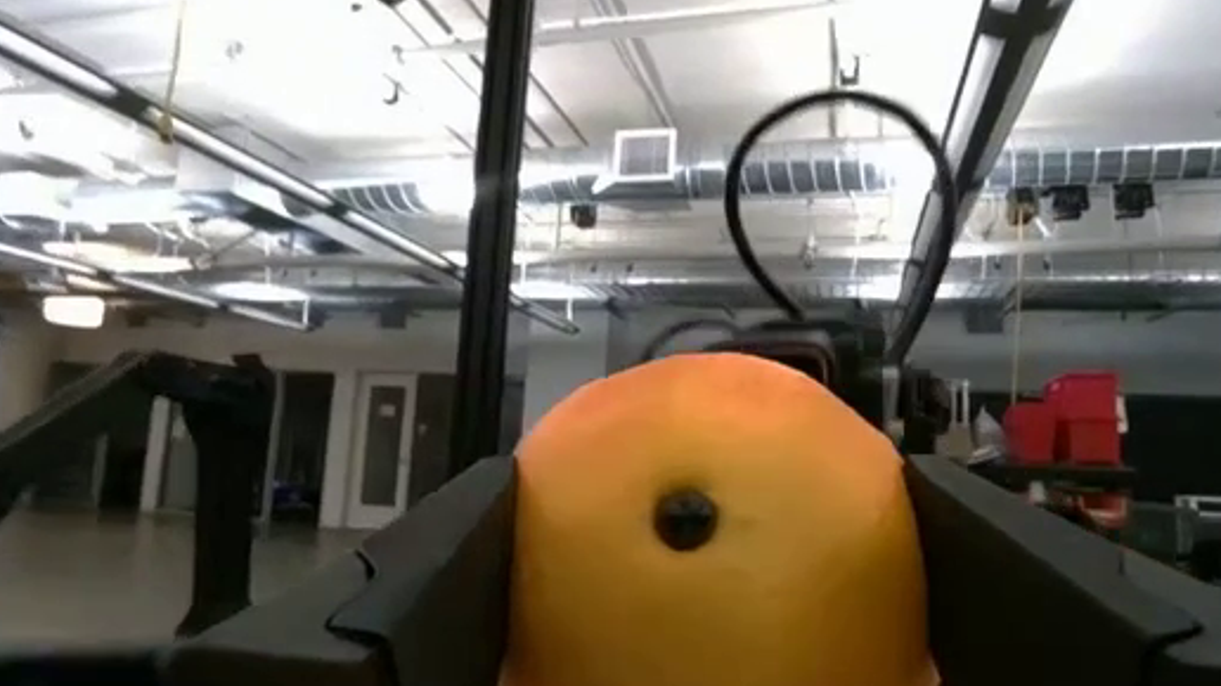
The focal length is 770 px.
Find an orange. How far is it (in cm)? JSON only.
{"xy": [718, 656], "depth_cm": 8.2}
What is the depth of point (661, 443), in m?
0.091
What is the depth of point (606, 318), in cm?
540.0
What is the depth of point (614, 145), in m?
3.822
